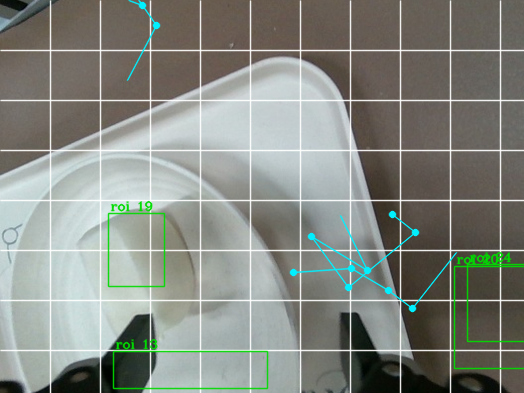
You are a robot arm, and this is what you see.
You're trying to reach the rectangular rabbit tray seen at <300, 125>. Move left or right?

Right

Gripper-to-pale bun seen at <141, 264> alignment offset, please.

Left by 55 millimetres and up by 17 millimetres

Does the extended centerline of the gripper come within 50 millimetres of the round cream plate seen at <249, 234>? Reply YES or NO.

YES

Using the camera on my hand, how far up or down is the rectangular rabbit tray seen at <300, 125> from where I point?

Up by 86 millimetres

